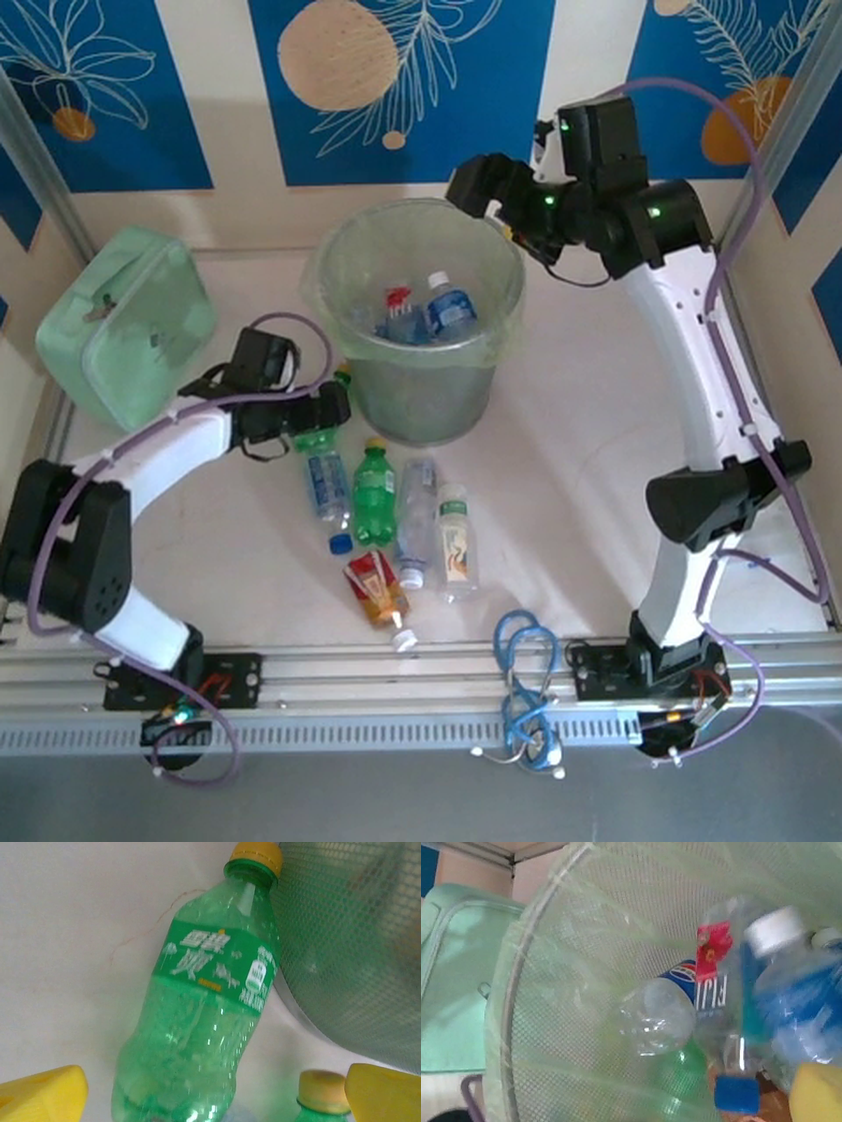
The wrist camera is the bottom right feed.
gripper has to go right for the blue-labelled bottle at (839, 1000)? (Y/N)
Y
Along the approach vector, what's the offset from the TCP to the blue-labelled bottle at (839, 1000) in mm? Number only.
125
